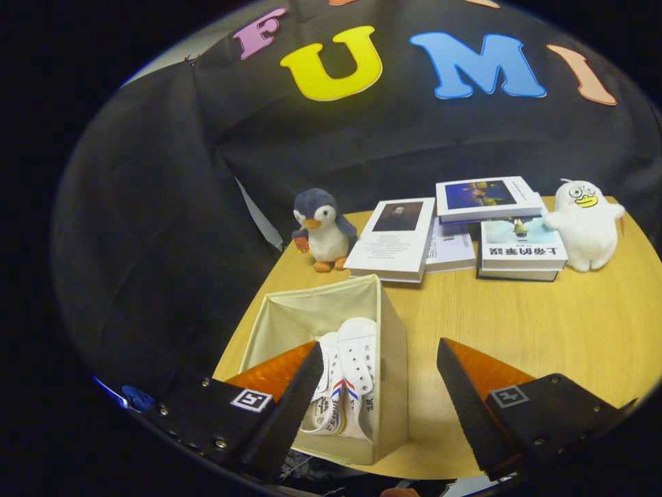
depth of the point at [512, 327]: 10.5in
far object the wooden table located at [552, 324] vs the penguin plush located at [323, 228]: the penguin plush
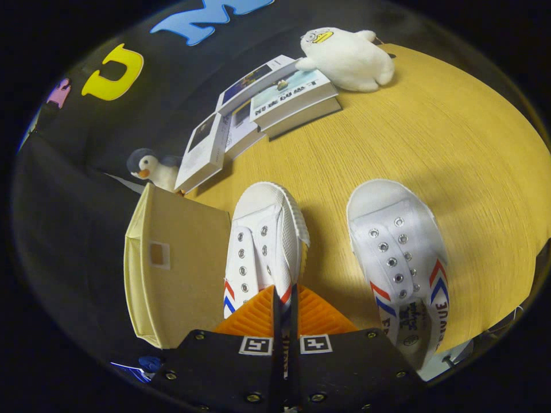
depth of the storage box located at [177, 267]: 8.2in
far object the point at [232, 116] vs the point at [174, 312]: the point at [232, 116]
